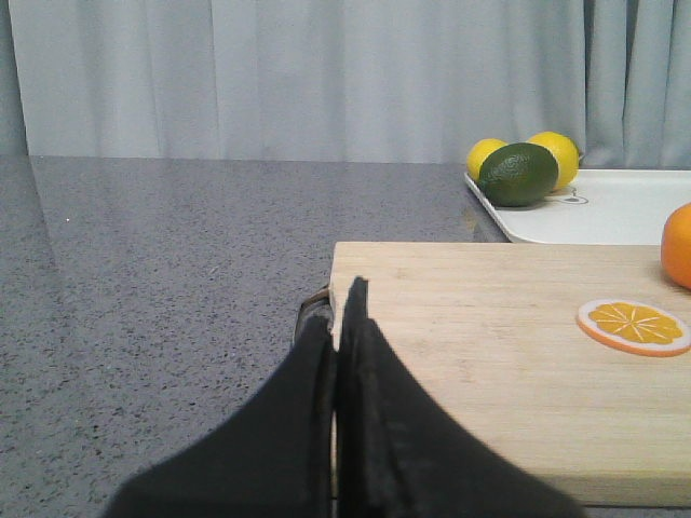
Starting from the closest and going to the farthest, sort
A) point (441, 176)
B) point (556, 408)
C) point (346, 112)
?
point (556, 408), point (441, 176), point (346, 112)

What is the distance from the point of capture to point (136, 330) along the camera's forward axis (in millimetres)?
322

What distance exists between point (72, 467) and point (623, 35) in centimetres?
76.8

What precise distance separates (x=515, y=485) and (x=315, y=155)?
0.73 m

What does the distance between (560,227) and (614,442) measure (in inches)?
12.28

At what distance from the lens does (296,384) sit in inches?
3.45

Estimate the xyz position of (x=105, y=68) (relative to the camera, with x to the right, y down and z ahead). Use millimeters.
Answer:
(-331, -228, 732)

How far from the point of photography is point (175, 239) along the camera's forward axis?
473 millimetres

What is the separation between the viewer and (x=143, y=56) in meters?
0.73

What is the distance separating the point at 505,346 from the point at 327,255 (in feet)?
0.63

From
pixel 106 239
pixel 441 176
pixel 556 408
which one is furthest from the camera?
pixel 441 176

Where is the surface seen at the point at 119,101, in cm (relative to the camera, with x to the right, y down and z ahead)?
(-31.8, -18.7, 74.8)

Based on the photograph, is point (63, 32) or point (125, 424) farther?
point (63, 32)

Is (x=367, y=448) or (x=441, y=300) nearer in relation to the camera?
(x=367, y=448)

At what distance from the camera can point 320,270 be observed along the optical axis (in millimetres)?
408

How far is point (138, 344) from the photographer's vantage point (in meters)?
0.31

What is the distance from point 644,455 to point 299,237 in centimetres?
32.3

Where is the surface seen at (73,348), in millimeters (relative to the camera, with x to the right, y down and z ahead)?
(-155, 64, 304)

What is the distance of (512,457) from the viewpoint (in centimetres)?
20.6

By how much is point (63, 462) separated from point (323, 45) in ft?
2.02

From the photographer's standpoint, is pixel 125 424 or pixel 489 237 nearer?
pixel 125 424

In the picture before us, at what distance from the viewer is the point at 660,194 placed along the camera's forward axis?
1.979 feet

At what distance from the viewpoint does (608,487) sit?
0.20m
